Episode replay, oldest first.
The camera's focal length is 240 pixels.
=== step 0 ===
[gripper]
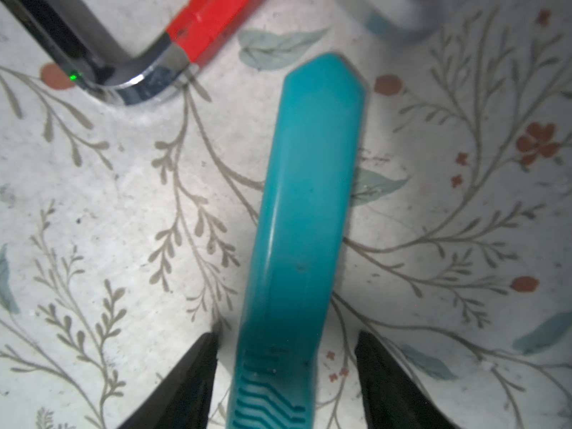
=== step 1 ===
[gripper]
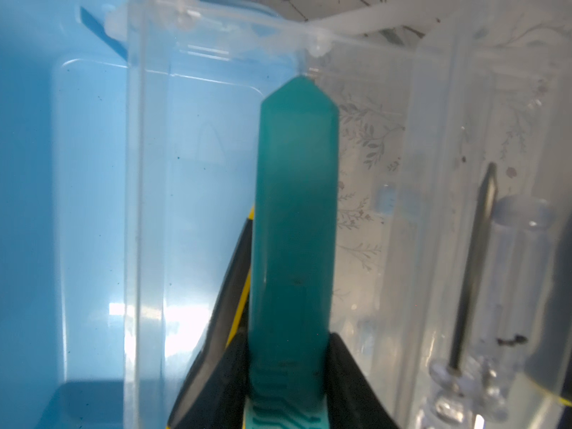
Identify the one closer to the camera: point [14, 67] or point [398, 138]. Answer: point [14, 67]
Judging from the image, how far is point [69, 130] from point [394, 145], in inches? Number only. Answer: 9
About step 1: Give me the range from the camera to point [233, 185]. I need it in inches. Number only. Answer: 7
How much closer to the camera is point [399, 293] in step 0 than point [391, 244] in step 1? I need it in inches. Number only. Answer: 5
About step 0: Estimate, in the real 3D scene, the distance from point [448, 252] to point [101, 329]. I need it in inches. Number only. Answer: 5
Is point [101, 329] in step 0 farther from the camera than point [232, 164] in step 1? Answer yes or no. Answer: no
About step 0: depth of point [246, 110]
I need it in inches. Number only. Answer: 3
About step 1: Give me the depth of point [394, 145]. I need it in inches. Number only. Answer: 8
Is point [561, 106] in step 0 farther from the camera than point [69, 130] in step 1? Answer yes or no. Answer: no
